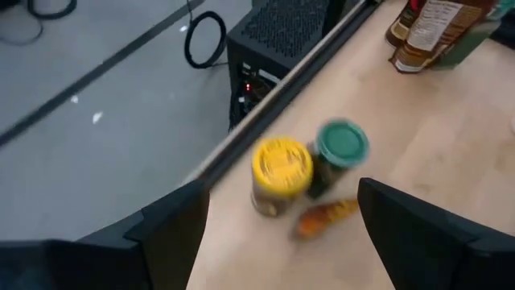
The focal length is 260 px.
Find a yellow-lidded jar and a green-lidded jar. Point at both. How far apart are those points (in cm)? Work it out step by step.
Yellow-lidded jar: at (282, 158), depth ≈ 20.8 cm
Green-lidded jar: at (339, 149), depth ≈ 21.7 cm
Gap in the image plane ≈ 4.9 cm
Depth gap = 21.7 - 20.8 = 0.9 cm
Total distance = √(gap in the image plane² + depth gap²) = √(4.9² + 0.9²) = 5.0 cm
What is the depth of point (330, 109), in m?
0.359
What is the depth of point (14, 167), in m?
1.166
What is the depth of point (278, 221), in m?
0.293
